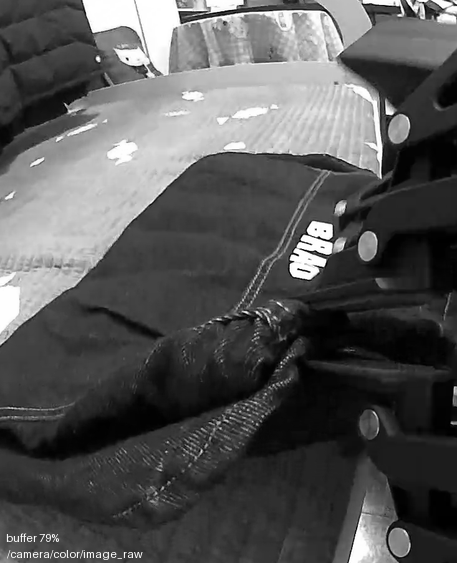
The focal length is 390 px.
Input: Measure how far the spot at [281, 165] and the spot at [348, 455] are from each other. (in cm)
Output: My estimate is 35.8 cm.
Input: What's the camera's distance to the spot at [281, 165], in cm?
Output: About 46.1 cm.
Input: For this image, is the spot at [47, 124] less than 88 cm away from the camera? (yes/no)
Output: No.
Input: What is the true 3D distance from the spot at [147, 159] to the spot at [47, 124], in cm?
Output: About 89.3 cm, straight-line.
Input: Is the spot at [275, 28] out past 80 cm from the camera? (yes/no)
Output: Yes.
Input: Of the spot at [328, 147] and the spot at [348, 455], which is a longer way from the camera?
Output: The spot at [328, 147] is further.
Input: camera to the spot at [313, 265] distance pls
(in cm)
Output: Maybe 28.7 cm.
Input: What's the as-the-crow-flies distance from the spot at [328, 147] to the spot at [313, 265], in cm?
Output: About 39.4 cm.
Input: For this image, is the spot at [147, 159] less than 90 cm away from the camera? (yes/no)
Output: Yes.
